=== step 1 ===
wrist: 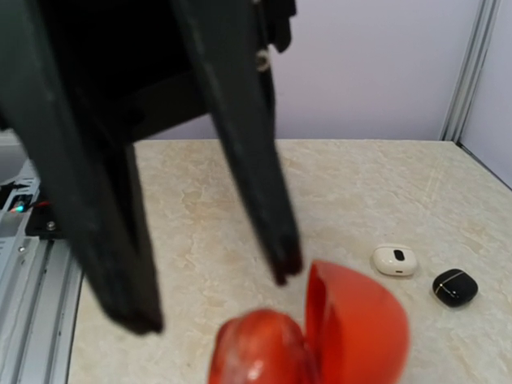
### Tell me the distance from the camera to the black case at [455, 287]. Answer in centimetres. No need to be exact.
Approximately 44 cm.

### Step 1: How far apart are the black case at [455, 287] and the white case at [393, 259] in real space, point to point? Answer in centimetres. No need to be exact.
Approximately 8 cm.

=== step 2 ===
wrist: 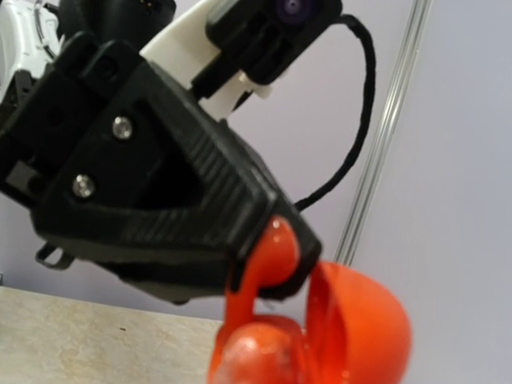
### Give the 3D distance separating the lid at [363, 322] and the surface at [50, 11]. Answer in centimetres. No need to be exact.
Approximately 46 cm.

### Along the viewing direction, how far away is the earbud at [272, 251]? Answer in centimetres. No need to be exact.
Approximately 8 cm.

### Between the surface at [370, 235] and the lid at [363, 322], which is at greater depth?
The surface at [370, 235].

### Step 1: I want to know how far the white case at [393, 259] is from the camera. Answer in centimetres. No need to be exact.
Approximately 47 cm.

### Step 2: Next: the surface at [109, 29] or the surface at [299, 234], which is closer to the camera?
The surface at [299, 234].

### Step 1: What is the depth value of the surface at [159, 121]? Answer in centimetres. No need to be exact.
Approximately 13 cm.

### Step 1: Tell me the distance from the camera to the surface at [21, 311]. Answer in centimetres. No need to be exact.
Approximately 37 cm.

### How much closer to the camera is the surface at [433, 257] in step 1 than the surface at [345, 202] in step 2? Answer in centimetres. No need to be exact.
47 cm.

